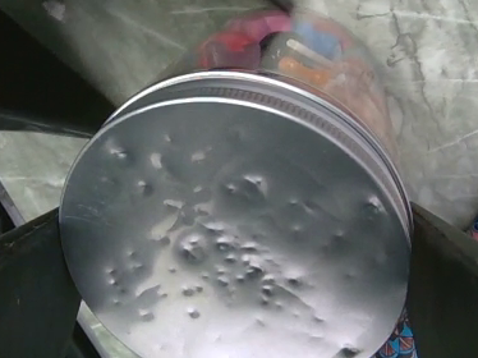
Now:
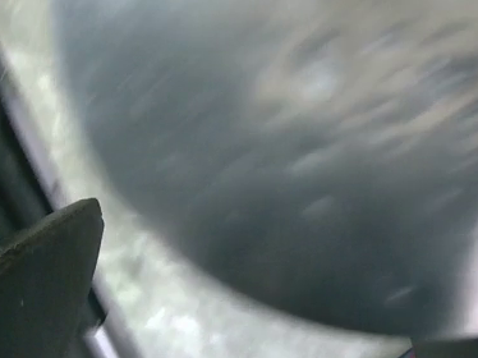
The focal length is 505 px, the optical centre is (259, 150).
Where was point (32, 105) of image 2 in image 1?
[24, 214]
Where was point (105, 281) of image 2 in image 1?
[103, 350]
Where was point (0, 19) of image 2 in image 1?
out of view
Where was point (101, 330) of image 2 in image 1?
out of view
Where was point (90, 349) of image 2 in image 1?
out of view
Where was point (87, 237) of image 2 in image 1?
on the gripper
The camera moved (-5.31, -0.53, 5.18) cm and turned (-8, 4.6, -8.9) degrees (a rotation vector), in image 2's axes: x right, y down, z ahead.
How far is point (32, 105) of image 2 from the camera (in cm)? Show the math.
In image 1: (24, 214)
Lens distortion: small
With the camera's turn undone = (24, 214) rotated by (8, -4.6, 8.9) degrees = (-28, 103)
Shift in x = -28 - 32 = -60 px
Pixels from centre = -28 - 259 = -287 px
Depth = (focal length * move right - pixels from centre * move ahead) / shift = (505 * (-5.31) - (-287) * 5.18) / (-60) = (-2681.55 - (-1486.66)) / (-60) = -1194.89 / (-60) = 19.9 cm
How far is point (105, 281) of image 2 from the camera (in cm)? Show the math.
In image 1: (103, 350)
Lens distortion: small
With the camera's turn undone = (103, 350) rotated by (8, -4.6, 8.9) degrees = (41, 248)
Shift in x = 41 - 105 = -64 px
Pixels from centre = 41 - 259 = -218 px
Depth = (focal length * move right - pixels from centre * move ahead) / shift = (505 * (-5.31) - (-218) * 5.18) / (-64) = (-2681.55 - (-1129.24)) / (-64) = -1552.31 / (-64) = 24.3 cm
